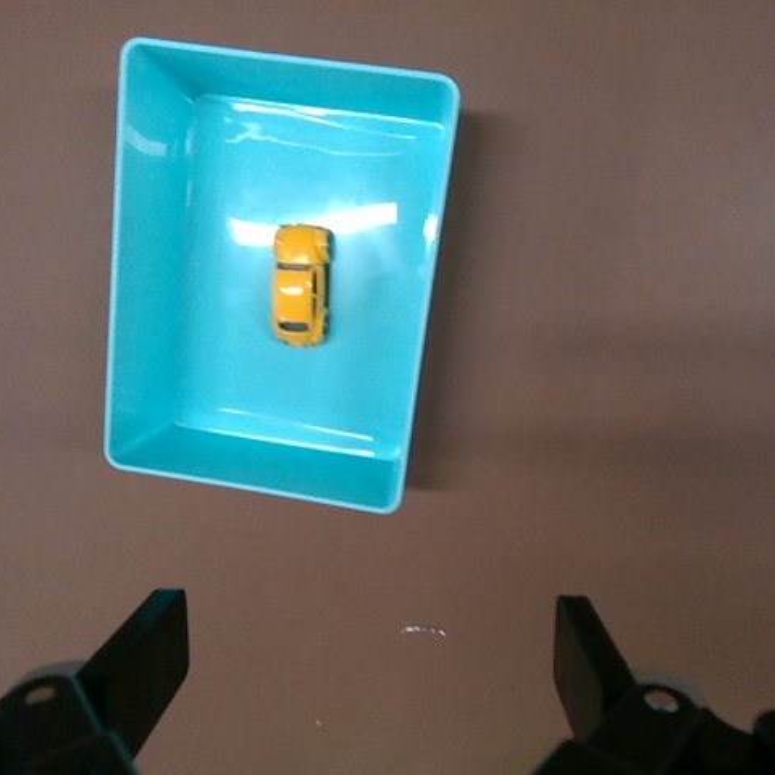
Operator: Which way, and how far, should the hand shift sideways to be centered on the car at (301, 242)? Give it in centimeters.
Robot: left 8.4 cm
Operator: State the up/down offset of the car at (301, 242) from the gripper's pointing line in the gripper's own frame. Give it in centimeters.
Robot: up 15.7 cm
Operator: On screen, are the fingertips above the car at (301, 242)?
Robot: no
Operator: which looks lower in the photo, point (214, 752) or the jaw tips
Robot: point (214, 752)
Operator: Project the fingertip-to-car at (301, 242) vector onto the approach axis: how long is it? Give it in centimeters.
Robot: 37.8 cm
